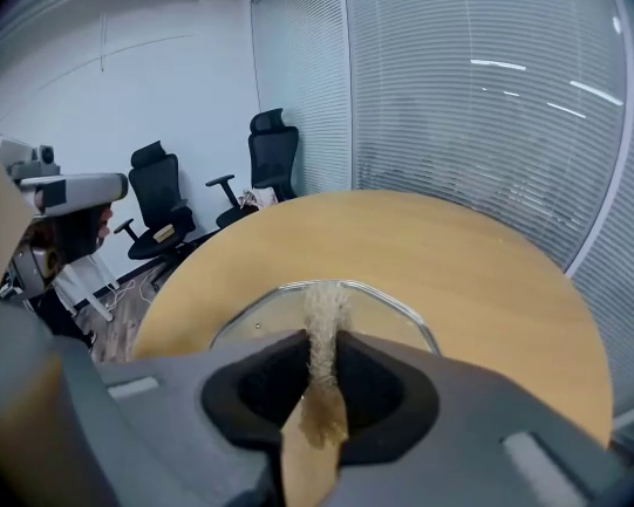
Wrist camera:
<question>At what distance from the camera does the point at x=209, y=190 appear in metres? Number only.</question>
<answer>1.59</answer>
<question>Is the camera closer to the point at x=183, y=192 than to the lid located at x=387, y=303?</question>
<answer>nope</answer>
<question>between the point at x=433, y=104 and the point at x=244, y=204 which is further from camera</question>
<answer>point at x=244, y=204</answer>
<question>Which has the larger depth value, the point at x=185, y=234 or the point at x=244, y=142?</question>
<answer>point at x=244, y=142</answer>
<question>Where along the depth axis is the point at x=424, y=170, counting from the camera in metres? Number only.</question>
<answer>0.63</answer>
